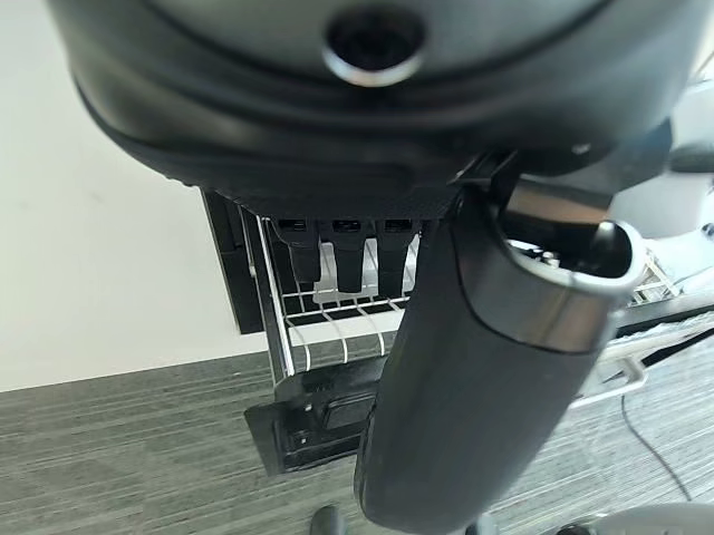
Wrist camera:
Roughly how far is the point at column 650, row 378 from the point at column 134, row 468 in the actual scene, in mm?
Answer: 1255 millimeters
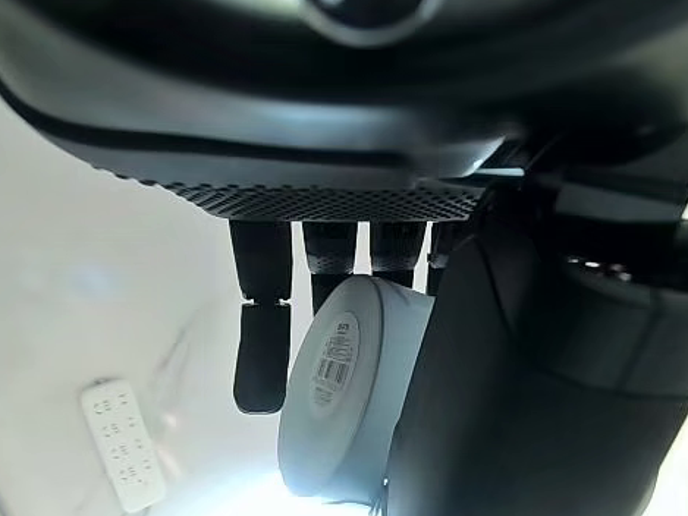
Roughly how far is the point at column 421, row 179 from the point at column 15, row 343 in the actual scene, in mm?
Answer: 743 millimeters
